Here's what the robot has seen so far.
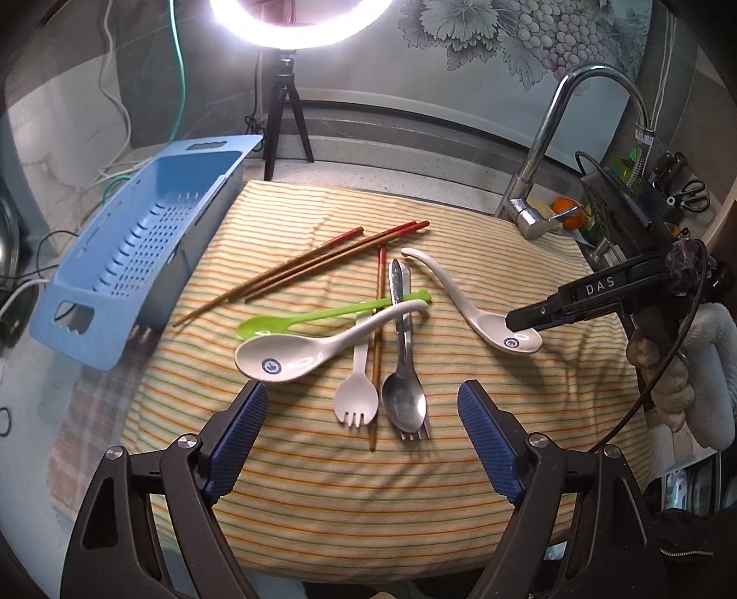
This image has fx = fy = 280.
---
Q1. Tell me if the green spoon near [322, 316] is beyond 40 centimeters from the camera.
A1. Nope.

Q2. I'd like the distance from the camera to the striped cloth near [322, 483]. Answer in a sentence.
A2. The camera sees the striped cloth near [322, 483] at a depth of 15.9 centimeters.

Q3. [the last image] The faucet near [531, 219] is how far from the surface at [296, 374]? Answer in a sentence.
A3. From the surface at [296, 374] to the faucet near [531, 219] it is 36.2 centimeters.

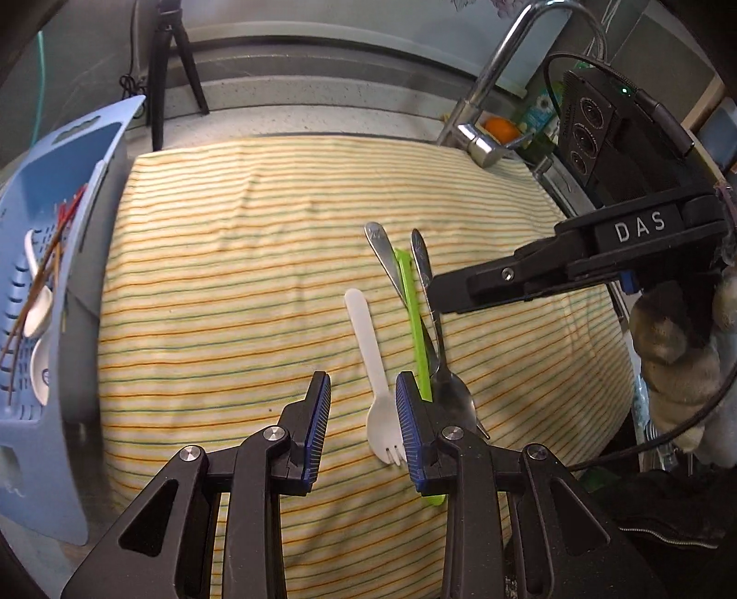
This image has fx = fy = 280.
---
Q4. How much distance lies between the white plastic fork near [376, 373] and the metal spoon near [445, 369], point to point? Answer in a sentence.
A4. The distance from the white plastic fork near [376, 373] to the metal spoon near [445, 369] is 4.8 centimeters.

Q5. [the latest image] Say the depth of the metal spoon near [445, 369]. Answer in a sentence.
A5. The estimated depth of the metal spoon near [445, 369] from the camera is 17.7 centimeters.

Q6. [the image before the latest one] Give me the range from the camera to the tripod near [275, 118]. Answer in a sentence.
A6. From the lens, the tripod near [275, 118] is about 35.1 centimeters away.

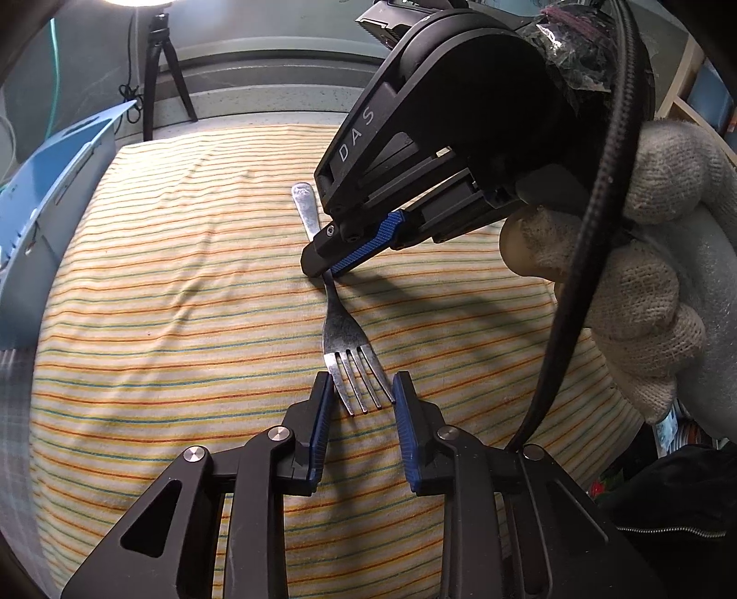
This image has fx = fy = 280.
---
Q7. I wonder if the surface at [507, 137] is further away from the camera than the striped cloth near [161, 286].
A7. Nope.

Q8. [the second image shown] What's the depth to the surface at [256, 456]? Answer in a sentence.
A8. Along the camera's viewing axis, the surface at [256, 456] is 6.7 centimeters out.

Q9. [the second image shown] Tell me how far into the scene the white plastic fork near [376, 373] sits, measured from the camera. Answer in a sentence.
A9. The distance from the camera to the white plastic fork near [376, 373] is 16.3 centimeters.

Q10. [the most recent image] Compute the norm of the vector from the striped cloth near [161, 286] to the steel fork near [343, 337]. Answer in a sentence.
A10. distance from the striped cloth near [161, 286] to the steel fork near [343, 337] is roughly 11.2 centimeters

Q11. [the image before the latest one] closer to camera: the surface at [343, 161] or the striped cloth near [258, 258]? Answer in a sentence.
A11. In the depth comparison of the surface at [343, 161] and the striped cloth near [258, 258], the closer one is the striped cloth near [258, 258].

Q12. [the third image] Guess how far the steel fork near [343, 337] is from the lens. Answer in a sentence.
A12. Along the camera's viewing axis, the steel fork near [343, 337] is 14.0 centimeters out.

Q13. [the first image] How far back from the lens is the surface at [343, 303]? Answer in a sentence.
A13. The surface at [343, 303] appears at a camera distance of 25.1 centimeters.

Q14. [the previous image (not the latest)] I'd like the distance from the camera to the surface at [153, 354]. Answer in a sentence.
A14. By my estimate, the surface at [153, 354] is 13.0 centimeters from the camera.

